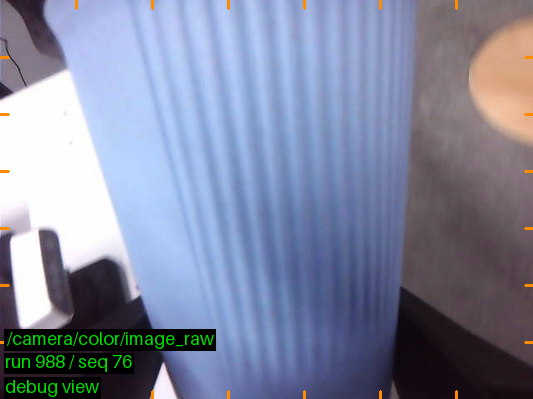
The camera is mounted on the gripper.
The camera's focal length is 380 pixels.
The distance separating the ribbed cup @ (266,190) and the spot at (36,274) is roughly 9.2in.
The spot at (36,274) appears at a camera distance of 9.3in.
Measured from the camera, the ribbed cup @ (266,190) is 2.5in away.
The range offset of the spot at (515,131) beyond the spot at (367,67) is 10.8in.
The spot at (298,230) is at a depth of 2.7in.
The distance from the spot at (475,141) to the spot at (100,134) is 14.0in.
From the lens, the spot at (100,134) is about 2.7in away.
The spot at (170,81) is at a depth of 2.3in.
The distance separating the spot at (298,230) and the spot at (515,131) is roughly 13.7in.
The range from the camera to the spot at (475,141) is 13.7in.
